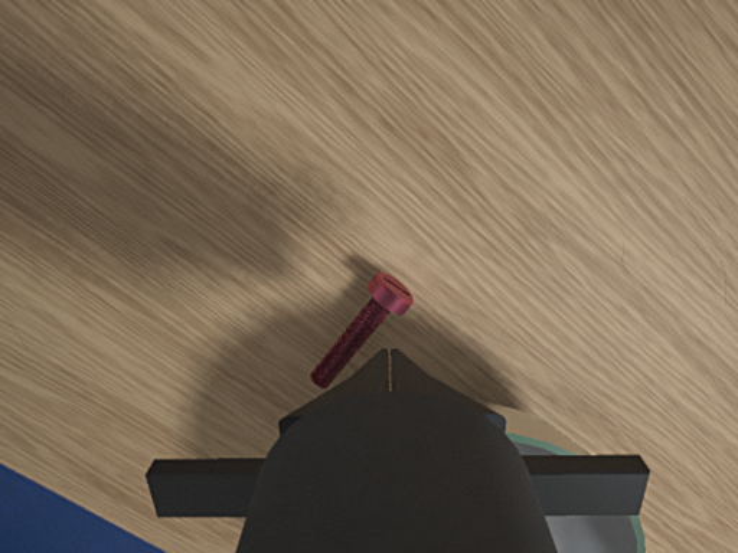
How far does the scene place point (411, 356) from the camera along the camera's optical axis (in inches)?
8.33

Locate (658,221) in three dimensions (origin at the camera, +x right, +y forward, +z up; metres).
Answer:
(0.114, 0.187, 0.022)

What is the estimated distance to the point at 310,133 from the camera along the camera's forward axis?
0.175 metres

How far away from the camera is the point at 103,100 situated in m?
0.171

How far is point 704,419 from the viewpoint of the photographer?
22.4 centimetres

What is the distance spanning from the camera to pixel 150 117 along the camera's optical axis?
0.173m

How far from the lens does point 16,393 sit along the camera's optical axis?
220mm

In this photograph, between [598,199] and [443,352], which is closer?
[598,199]

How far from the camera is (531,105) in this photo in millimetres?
171

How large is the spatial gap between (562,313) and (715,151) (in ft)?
0.269

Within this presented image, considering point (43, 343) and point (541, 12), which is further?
point (43, 343)

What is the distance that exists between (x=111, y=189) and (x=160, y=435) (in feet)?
0.393

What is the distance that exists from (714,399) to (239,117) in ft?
0.793

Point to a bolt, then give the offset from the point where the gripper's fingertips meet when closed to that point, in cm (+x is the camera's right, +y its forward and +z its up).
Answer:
(366, 321), offset (-0.8, 3.2, 1.3)

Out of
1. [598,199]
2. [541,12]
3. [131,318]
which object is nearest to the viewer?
[541,12]

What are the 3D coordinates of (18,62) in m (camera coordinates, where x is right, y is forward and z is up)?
(-0.123, 0.166, 0.075)

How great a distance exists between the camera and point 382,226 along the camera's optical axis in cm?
18.9

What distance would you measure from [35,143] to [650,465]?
30.6 cm
